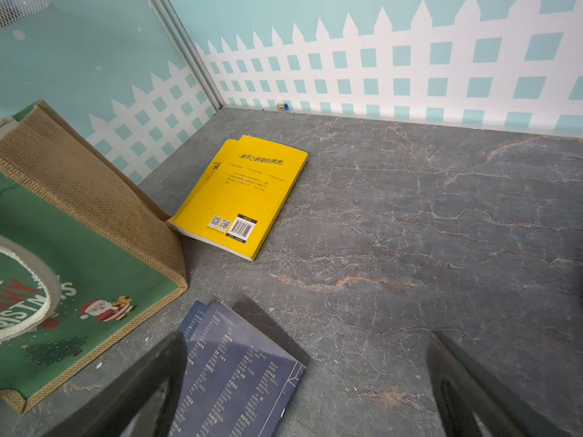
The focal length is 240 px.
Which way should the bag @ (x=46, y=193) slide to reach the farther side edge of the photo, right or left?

right

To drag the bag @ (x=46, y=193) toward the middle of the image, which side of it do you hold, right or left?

right

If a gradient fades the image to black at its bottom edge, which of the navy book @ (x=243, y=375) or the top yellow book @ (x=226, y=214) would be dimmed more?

the navy book

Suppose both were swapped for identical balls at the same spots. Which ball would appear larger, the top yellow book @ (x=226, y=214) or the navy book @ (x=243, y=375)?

the navy book

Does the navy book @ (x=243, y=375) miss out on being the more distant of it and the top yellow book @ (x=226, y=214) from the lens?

yes

